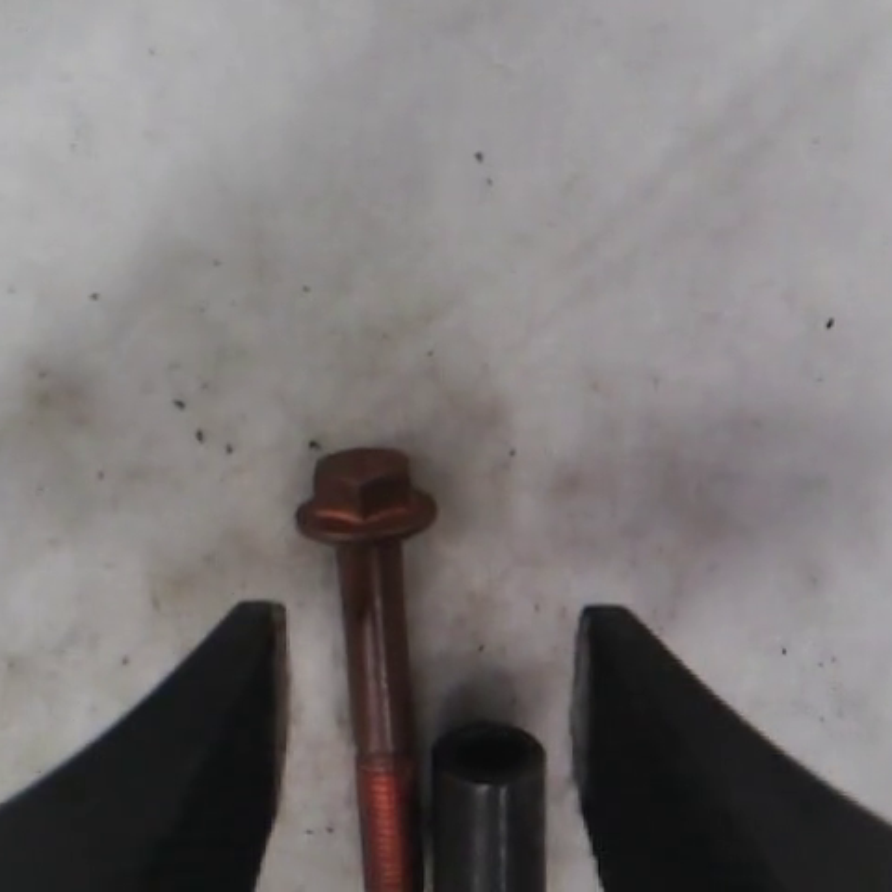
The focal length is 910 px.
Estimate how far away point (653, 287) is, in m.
0.146
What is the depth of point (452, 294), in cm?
14.2
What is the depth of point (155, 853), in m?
0.067
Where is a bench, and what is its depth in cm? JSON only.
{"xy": [692, 244], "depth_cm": 14.6}
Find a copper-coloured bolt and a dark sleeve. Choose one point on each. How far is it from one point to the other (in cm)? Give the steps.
Copper-coloured bolt: at (378, 616), depth ≈ 14.0 cm
Dark sleeve: at (487, 809), depth ≈ 14.2 cm
Offset in the image plane ≈ 3.4 cm
Depth offset = 14.2 - 14.0 = 0.2 cm
Distance = sqrt(offset in the image plane^2 + depth offset^2) = sqrt(3.4^2 + 0.2^2) = 3.4 cm
